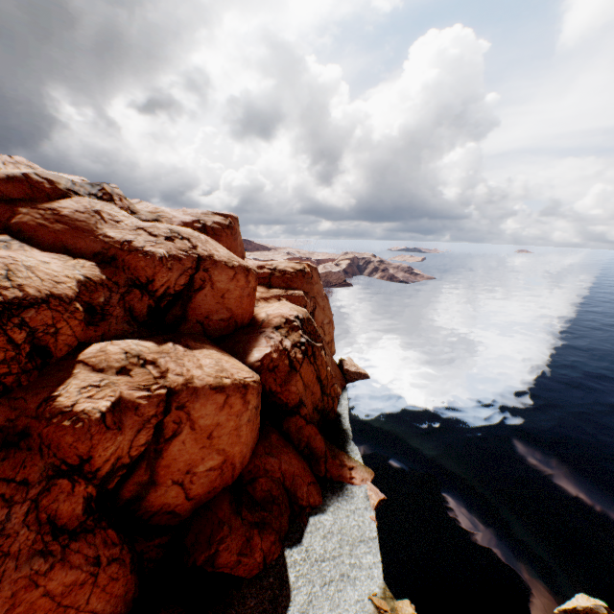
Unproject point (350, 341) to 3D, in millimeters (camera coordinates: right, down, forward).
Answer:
(10442, 8147, 73438)

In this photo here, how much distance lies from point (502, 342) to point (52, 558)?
3279 inches

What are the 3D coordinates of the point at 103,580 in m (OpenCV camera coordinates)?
(-12.05, 16.18, 18.14)

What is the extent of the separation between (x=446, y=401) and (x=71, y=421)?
158ft

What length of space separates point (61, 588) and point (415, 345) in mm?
66923

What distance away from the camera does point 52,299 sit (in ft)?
68.9

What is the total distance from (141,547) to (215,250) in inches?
1097

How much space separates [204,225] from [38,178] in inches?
655

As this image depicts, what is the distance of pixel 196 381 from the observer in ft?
80.0

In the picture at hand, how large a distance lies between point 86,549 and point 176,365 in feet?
38.8

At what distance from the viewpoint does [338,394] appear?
48.5 m

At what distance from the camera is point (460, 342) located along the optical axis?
73.8 metres

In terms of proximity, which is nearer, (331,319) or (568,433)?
(568,433)

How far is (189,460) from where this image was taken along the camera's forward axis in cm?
2384

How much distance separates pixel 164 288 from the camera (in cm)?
3009

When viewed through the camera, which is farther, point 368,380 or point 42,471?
point 368,380

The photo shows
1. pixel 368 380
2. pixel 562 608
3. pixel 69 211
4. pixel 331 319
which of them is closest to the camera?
pixel 562 608

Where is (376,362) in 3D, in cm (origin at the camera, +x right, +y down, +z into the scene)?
(1415, 1122, 6247)

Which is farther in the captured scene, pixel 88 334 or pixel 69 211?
pixel 69 211

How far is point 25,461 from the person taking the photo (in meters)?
17.3

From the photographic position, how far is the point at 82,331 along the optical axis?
23.4 meters

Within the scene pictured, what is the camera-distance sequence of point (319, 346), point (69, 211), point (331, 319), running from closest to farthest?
point (69, 211) < point (319, 346) < point (331, 319)

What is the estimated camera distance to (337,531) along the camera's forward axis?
2695cm
